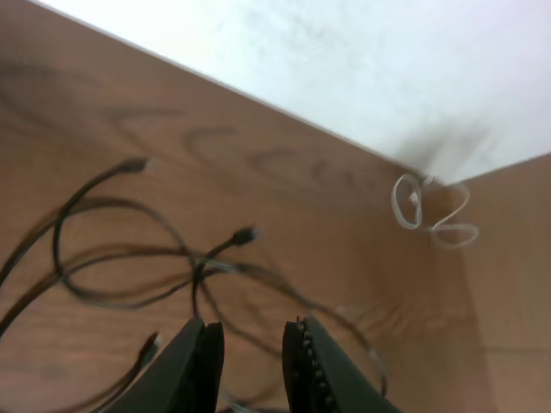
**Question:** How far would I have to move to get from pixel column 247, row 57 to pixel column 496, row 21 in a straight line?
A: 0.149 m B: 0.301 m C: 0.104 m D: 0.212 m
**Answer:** B

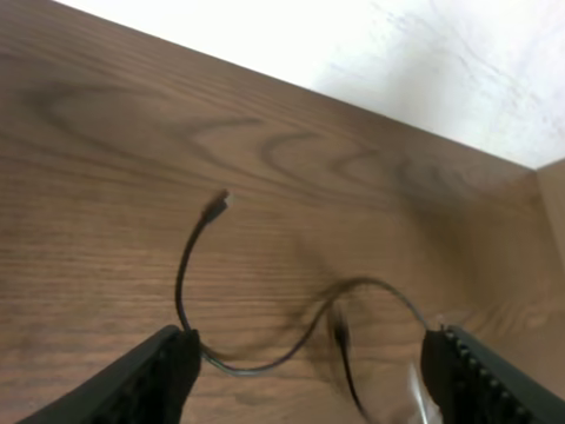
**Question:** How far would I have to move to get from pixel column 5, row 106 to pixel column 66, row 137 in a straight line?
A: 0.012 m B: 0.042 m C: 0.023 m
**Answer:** B

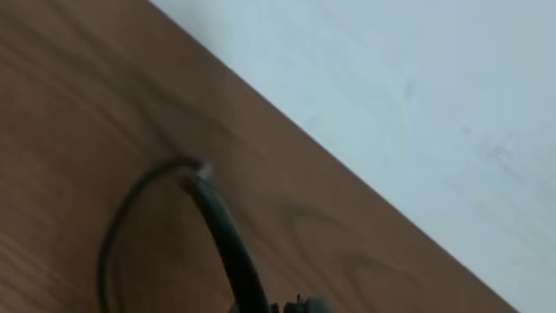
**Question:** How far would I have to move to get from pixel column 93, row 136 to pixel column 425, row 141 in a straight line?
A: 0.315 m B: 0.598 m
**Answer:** A

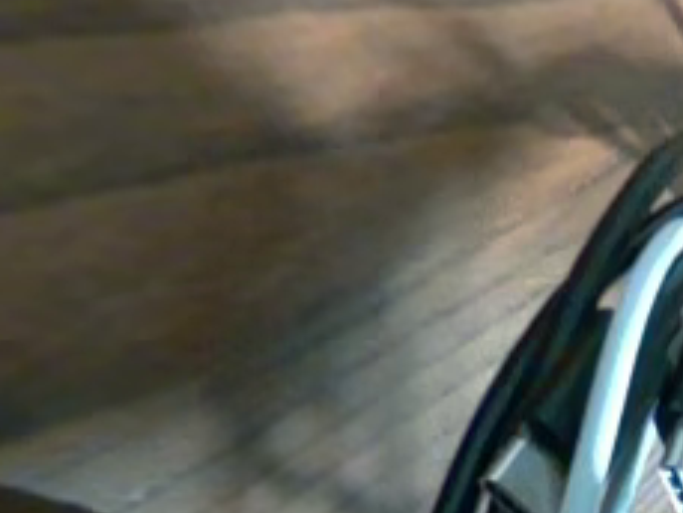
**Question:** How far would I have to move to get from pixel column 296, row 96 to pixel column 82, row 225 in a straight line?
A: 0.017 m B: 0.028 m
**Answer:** B

